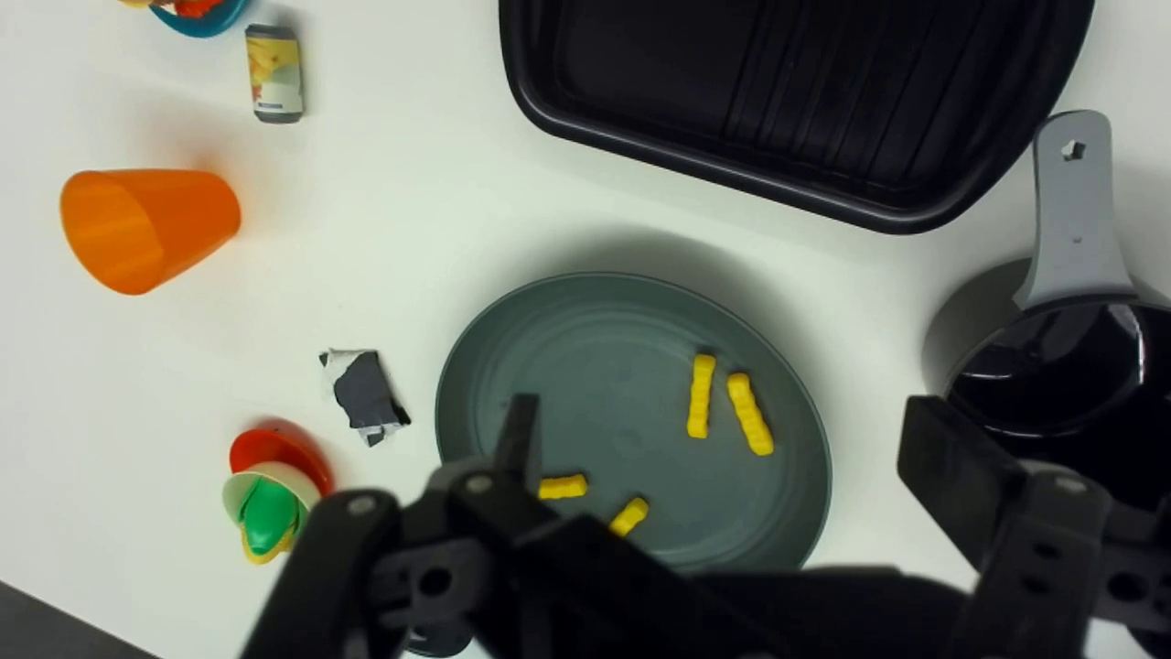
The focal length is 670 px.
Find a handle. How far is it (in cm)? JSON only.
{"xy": [1079, 268], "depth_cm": 27.0}
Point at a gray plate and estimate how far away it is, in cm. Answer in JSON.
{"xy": [591, 337], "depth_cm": 43.3}
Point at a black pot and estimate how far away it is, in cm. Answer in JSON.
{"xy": [1047, 358], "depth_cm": 35.8}
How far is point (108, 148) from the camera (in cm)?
51.0
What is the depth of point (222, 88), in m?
0.456
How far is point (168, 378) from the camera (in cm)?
59.3
